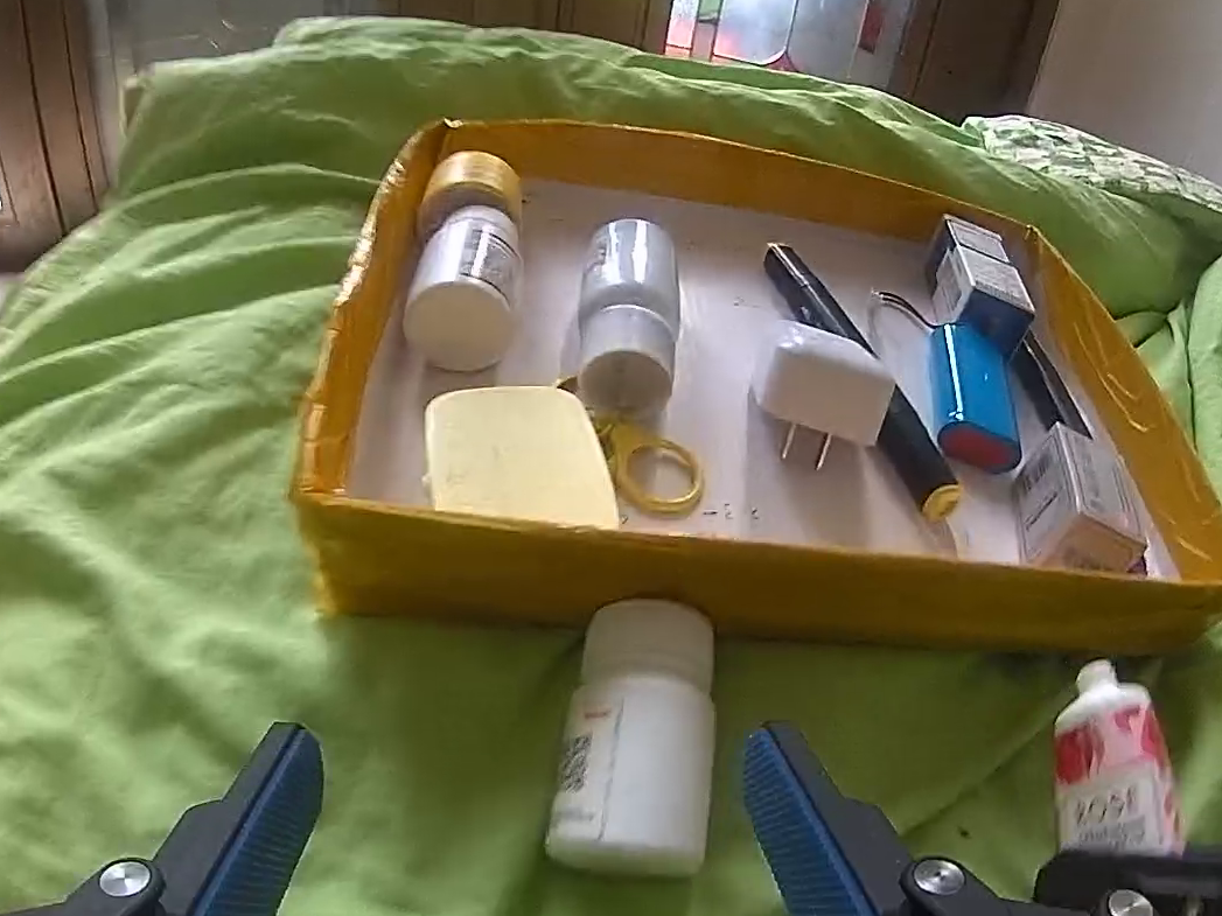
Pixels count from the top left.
(1) For a two-finger grasp, how wide is the white pill bottle near column 640, row 717?
Solution: about 3.1 cm
(2) Estimate depth: the white pill bottle near column 640, row 717.
Solution: about 14.2 cm
(3) Checking: how far is the white pill bottle near column 640, row 717 from the shallow yellow cardboard tray near column 388, row 559?
Solution: about 6.3 cm
